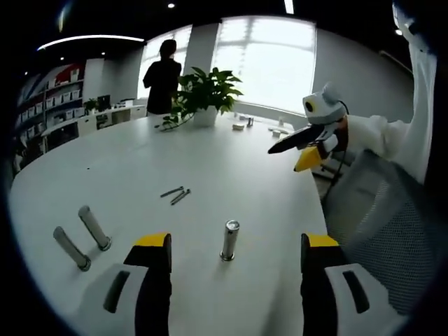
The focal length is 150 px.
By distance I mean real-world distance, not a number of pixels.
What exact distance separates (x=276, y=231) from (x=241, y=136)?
57.0 centimetres

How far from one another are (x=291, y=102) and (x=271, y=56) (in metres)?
0.86

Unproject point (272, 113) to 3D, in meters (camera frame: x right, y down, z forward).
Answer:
(0.624, -0.918, 2.174)

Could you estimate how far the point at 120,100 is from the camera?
2.70 metres

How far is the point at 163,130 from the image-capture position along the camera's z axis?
65.8 cm

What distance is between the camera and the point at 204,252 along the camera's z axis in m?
0.17

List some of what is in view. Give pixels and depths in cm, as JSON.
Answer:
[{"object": "person", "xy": [162, 70], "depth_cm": 111.3}]

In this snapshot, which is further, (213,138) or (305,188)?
(213,138)

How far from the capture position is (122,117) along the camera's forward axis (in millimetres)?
2502

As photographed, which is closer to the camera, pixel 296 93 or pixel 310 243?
pixel 310 243

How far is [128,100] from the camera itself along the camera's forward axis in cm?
269.4

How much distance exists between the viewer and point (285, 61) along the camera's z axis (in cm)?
178.0

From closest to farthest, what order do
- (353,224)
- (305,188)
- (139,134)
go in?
(353,224) < (305,188) < (139,134)

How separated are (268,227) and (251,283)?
0.328ft

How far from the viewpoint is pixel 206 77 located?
2.310 feet

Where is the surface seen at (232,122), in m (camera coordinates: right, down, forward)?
(-0.004, -0.383, 1.106)

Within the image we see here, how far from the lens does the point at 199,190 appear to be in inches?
11.18

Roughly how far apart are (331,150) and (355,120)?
0.10m
